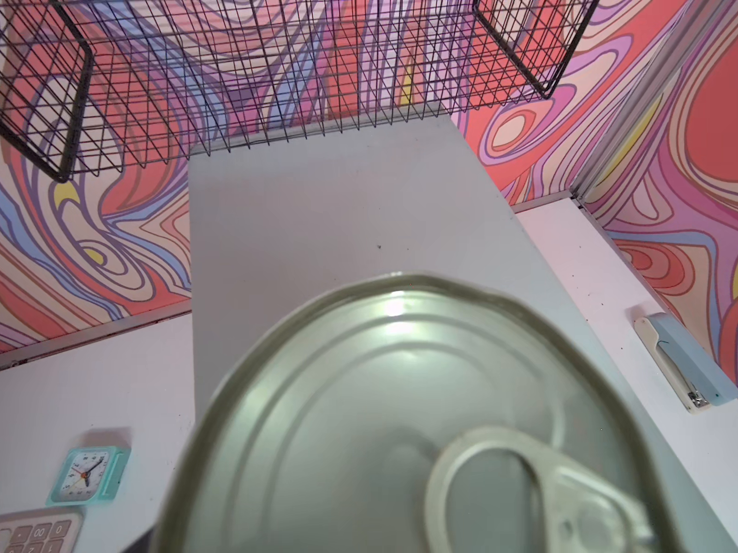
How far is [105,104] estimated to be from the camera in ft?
1.13

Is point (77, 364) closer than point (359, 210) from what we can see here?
No

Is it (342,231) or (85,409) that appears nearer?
(342,231)

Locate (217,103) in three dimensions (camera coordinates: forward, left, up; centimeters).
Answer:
(37.4, 17.2, 18.7)

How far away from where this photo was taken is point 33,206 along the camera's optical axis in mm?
406

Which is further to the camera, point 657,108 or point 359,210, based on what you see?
point 657,108

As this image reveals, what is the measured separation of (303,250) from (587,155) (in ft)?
2.39

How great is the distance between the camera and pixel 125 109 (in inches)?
14.00

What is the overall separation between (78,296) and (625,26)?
0.93 meters

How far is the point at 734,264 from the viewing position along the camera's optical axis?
46.4 cm

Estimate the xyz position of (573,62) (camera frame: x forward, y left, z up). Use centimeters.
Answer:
(45.5, -32.4, 31.8)

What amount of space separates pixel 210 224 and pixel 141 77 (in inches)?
9.62

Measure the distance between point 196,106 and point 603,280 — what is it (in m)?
0.72

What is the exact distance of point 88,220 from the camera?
440 millimetres

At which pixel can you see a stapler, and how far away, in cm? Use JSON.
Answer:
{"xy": [687, 364], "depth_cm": 44.2}

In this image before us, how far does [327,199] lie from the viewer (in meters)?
0.21

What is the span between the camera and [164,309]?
59.5 cm

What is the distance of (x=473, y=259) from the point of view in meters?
0.19
